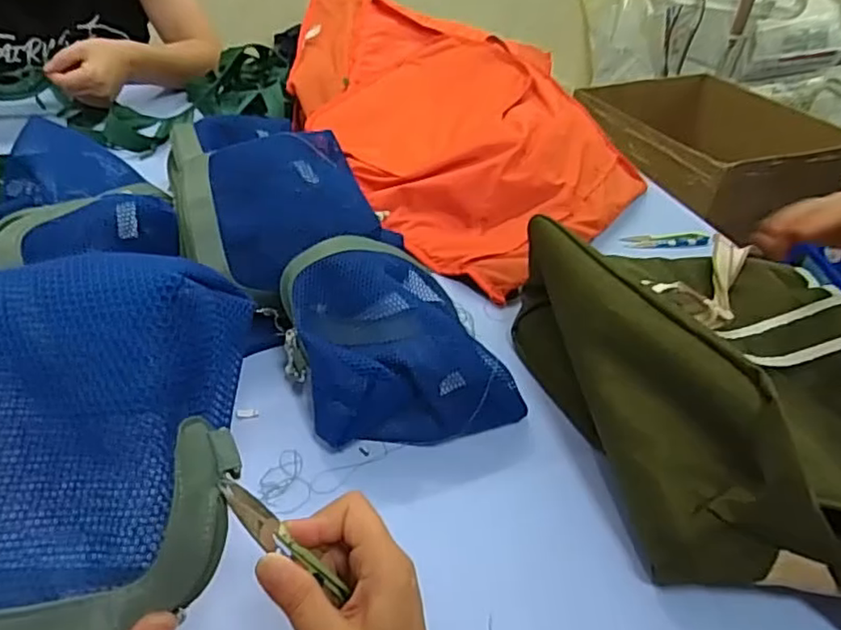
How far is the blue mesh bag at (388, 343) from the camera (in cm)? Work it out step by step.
Edges: (287, 368), (506, 368)
Physical span ~ 18.7 cm
Span in the image = 506 - 287 = 219 px
Focal length ~ 630 px
Depth = focal length * physical span / span in the image = 630 * 18.7 / 219 = 53.8 cm
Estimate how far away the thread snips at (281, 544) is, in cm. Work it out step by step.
Edges: (221, 487), (346, 602)
Physical span ~ 8.4 cm
Span in the image = sqrt((346 - 221)**2 + (602 - 487)**2) = 170 px
Depth = focal length * physical span / span in the image = 630 * 8.4 / 170 = 31.1 cm
